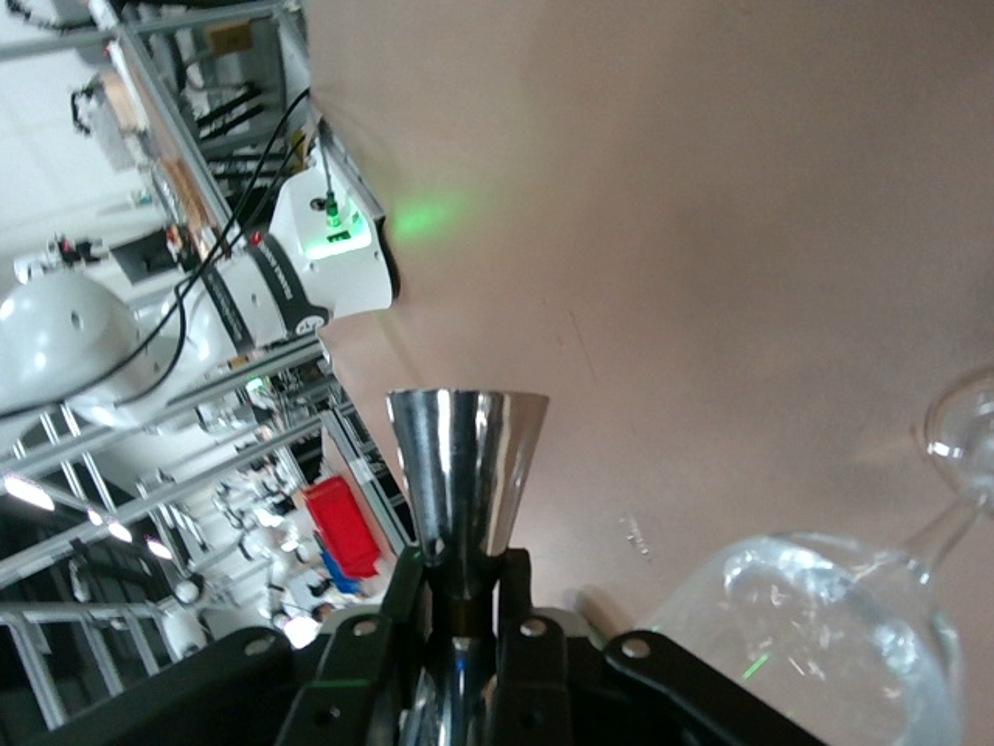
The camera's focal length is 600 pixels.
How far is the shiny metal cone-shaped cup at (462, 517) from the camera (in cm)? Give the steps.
Real size ≈ 5.1 cm
Edges: (459, 599), (468, 391)
Size in the image = √((468 − 459)² + (599 − 391)²) = 208 px
Depth = focal length × real size ÷ size in the image = 600 × 5.1 ÷ 208 = 14.7 cm
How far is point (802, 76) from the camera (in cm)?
23.9
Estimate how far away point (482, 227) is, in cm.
51.7
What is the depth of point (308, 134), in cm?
79.5
